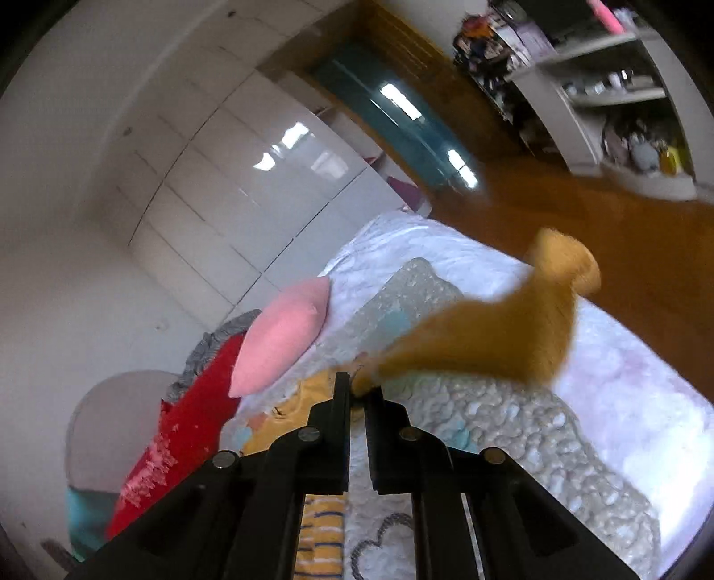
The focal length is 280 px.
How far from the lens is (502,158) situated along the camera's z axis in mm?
2042

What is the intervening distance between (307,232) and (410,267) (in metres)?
1.702

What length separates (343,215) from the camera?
7.017 ft

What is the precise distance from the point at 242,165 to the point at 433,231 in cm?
188.5

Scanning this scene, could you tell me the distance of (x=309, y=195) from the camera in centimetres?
205.4

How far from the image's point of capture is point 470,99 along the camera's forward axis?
5.528 ft

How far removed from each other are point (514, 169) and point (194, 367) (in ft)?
8.688

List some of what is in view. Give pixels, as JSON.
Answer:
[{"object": "raised sleeve cuff", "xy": [568, 262]}]

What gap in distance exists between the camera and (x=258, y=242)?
2.163m

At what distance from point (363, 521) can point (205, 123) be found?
8.672 feet

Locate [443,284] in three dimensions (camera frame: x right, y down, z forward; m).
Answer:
(0.167, -0.042, 0.479)

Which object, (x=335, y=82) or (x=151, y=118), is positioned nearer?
(x=151, y=118)

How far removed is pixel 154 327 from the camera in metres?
1.899

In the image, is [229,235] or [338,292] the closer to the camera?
[338,292]

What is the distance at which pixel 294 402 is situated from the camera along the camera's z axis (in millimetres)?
609

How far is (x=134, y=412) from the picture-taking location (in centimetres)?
126.9

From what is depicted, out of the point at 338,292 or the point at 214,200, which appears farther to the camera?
the point at 214,200

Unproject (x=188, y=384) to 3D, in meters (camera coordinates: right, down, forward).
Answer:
(-0.826, 0.393, 1.174)
